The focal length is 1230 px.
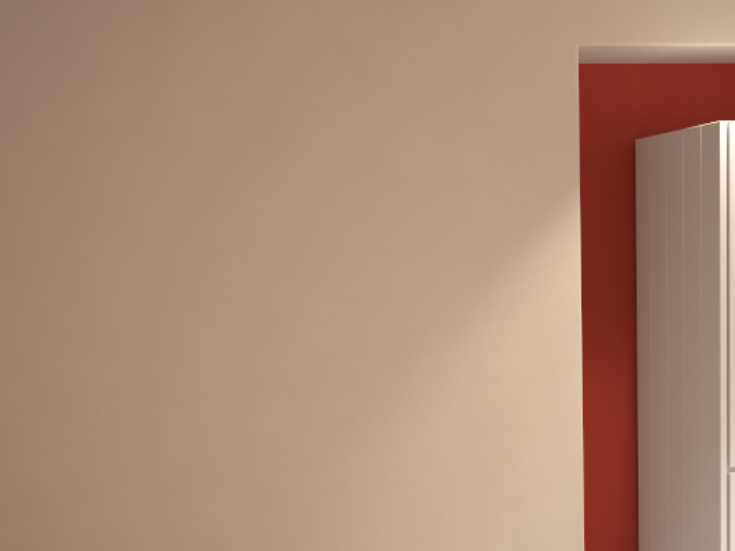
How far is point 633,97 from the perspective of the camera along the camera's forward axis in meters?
5.29

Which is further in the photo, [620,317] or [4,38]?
[620,317]

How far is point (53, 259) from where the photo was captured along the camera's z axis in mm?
4346

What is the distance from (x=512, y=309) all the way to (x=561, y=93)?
2.75ft

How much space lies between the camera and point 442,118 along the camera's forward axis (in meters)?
4.66

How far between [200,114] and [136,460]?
128 centimetres

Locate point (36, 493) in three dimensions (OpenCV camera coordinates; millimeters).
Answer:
(-1193, 784, 4337)

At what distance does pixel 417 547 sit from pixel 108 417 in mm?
1276

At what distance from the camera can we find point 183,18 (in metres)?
4.44

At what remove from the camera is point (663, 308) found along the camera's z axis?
5.04 meters

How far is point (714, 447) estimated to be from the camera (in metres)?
4.65

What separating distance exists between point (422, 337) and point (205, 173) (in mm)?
1016

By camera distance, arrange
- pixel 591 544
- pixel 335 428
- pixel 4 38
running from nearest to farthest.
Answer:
pixel 4 38, pixel 335 428, pixel 591 544

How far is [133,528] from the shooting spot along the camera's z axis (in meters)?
4.42

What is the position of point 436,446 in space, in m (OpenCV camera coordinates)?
(0.26, 0.65, 4.67)

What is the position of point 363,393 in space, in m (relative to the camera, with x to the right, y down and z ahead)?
(-0.02, 0.45, 4.60)

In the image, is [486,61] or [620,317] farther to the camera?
[620,317]

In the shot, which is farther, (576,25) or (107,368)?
(576,25)

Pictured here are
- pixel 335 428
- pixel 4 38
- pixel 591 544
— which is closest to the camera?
pixel 4 38

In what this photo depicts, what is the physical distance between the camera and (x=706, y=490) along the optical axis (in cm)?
471

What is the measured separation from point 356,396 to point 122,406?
870mm

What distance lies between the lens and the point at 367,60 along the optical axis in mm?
4593

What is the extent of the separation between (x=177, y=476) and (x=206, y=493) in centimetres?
13
